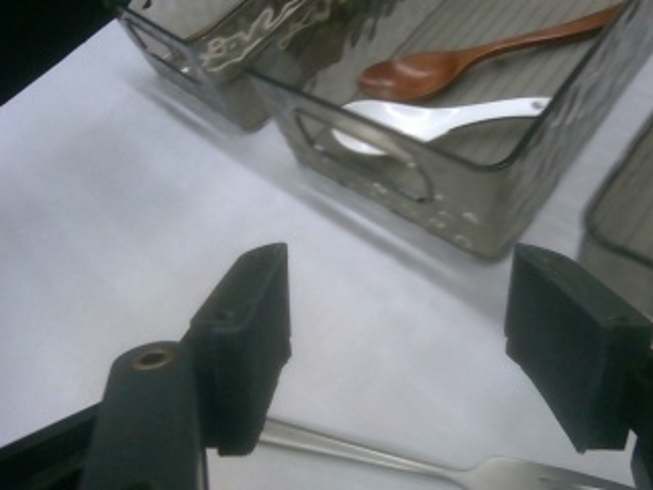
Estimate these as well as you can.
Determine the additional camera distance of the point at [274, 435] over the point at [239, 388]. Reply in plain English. The point at [274, 435] sits 0.136 m further back.
